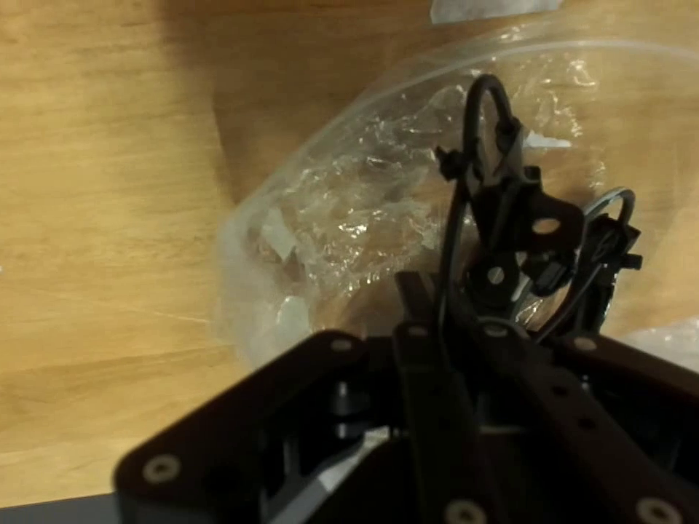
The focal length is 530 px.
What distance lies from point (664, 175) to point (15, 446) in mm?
348

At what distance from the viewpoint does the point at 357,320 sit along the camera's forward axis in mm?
241

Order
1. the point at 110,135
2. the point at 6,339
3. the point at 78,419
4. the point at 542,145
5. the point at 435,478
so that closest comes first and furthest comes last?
the point at 435,478 < the point at 110,135 < the point at 542,145 < the point at 6,339 < the point at 78,419

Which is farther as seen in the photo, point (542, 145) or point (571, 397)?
point (542, 145)

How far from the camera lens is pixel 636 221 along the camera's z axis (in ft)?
0.783

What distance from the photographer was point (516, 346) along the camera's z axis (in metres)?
0.122

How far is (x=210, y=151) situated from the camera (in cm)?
18.4

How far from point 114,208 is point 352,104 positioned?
9.4 cm

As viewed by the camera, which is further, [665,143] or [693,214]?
[693,214]

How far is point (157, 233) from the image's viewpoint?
20.4cm

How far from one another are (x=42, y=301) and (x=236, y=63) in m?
0.133

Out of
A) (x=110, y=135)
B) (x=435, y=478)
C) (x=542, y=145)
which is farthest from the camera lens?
(x=542, y=145)

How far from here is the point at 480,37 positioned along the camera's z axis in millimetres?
171

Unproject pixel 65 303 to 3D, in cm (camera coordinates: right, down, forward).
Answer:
(-12.0, 1.8, 22.2)

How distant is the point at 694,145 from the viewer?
0.215 meters

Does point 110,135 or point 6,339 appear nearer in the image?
point 110,135

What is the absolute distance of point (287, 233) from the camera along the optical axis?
21.2 cm

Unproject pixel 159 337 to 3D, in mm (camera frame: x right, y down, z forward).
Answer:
(-88, 35, 245)

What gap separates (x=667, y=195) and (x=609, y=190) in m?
0.029

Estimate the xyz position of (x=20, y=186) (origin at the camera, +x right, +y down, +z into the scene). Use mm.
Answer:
(-113, -26, 181)

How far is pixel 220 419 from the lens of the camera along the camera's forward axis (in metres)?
0.094

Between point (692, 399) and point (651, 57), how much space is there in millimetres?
131

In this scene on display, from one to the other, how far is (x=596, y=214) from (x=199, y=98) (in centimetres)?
16.2
